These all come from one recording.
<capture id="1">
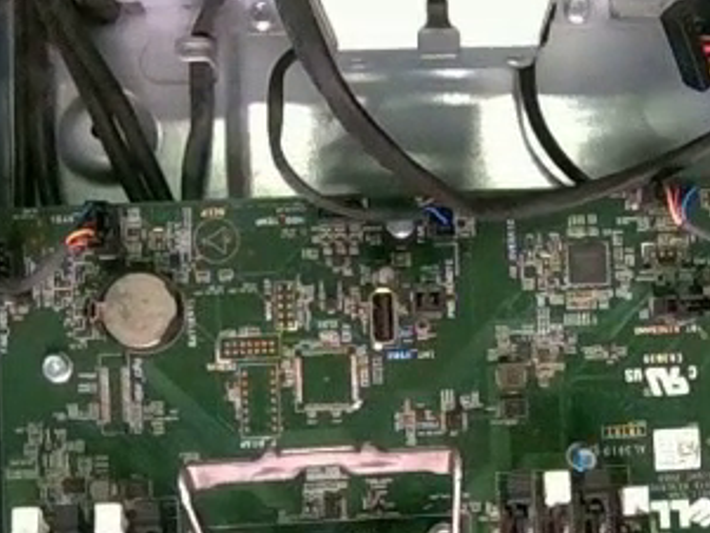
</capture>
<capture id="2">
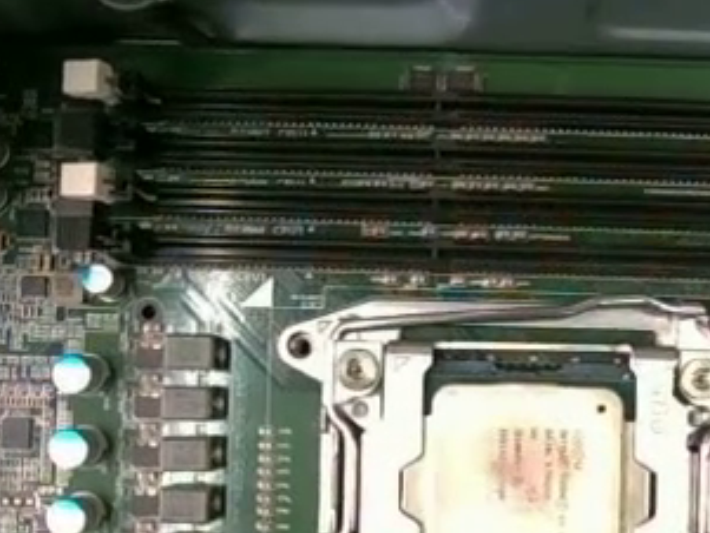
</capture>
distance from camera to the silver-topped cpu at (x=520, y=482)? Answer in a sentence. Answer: The silver-topped cpu at (x=520, y=482) sits 17.9 cm from the camera.
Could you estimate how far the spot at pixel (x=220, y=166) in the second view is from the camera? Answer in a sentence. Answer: Looking through the camera, the spot at pixel (x=220, y=166) in the second view is about 20.0 cm away.
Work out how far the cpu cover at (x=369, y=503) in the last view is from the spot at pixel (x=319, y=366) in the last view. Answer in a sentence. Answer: Between the cpu cover at (x=369, y=503) in the last view and the spot at pixel (x=319, y=366) in the last view, the distance is 3.0 cm.
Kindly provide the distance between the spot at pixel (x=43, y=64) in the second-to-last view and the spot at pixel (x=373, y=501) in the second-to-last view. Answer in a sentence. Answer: Going straight from the spot at pixel (x=43, y=64) in the second-to-last view to the spot at pixel (x=373, y=501) in the second-to-last view covers 15.8 cm.
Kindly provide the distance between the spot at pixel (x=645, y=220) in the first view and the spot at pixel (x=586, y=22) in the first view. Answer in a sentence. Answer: The spot at pixel (x=645, y=220) in the first view and the spot at pixel (x=586, y=22) in the first view sit about 6.5 cm from each other.
